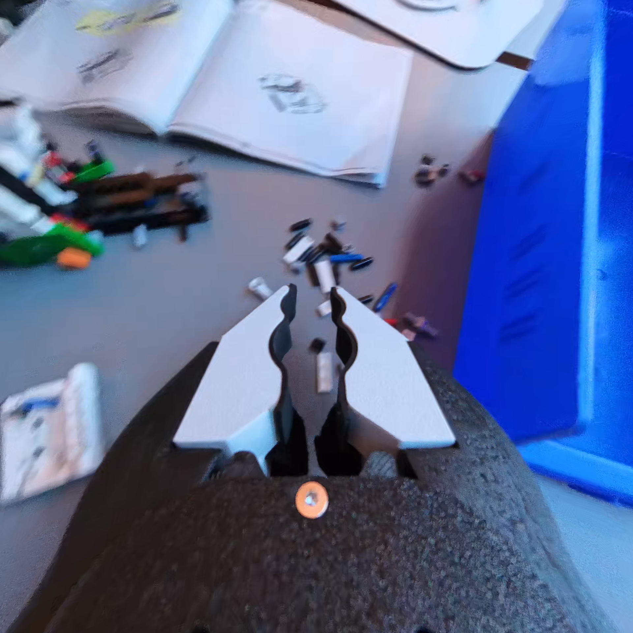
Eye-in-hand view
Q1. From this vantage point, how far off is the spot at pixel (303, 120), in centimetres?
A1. The spot at pixel (303, 120) lies at roughly 23.5 cm from the camera.

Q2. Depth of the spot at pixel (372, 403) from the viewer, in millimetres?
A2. The range from the camera to the spot at pixel (372, 403) is 72 mm.

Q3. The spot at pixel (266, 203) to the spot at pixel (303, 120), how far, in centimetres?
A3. The straight-line distance between the spot at pixel (266, 203) and the spot at pixel (303, 120) is 8.9 cm.

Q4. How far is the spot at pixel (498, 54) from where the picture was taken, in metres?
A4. The distance from the camera to the spot at pixel (498, 54) is 0.276 m.

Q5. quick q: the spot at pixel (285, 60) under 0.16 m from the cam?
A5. no

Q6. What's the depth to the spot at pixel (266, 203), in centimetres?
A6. From the viewpoint of this photo, the spot at pixel (266, 203) is 21.5 cm away.

